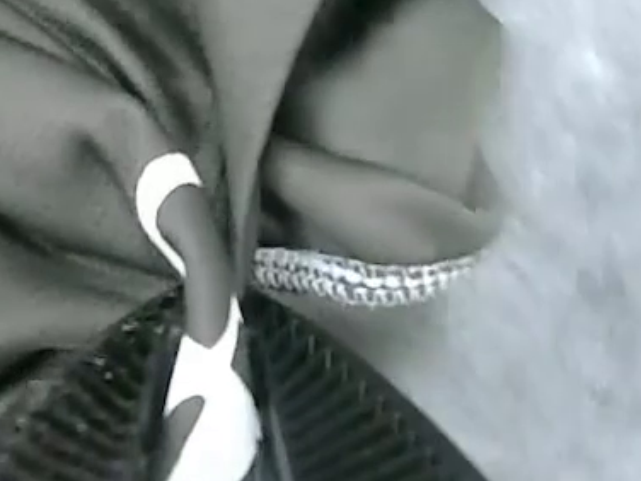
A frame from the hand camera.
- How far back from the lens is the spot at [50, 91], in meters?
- Approx. 0.132 m.
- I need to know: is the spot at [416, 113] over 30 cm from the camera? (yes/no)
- No.
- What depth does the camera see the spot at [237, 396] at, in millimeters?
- Approx. 109 mm.
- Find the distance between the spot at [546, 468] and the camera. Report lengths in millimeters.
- Approx. 194 mm.
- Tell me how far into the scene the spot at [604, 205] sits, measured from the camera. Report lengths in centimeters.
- Approx. 19.4 cm.
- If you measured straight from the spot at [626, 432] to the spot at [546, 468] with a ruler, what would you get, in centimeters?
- Approx. 2.3 cm.
